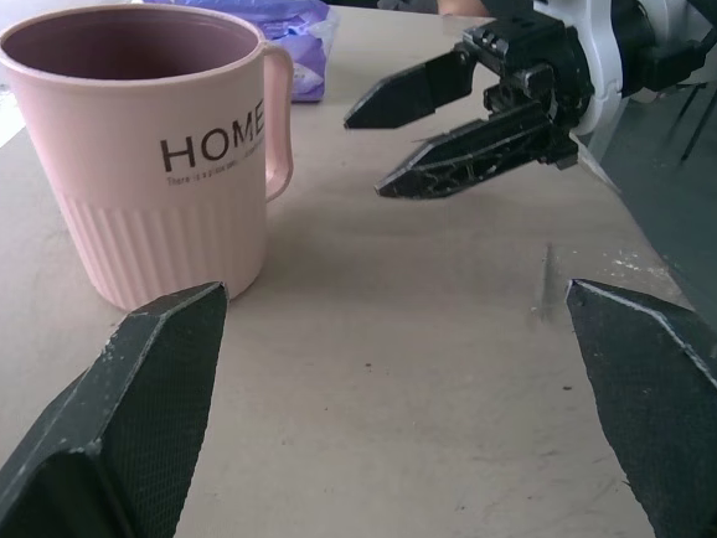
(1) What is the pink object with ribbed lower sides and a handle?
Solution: It is a mug.
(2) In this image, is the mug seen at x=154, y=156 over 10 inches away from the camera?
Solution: no
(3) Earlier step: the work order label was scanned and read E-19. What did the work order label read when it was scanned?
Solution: It read E-19.
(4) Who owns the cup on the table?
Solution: The photo doesn't show who owns it, so I can't tell.
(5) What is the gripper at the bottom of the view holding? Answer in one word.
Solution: Nothing
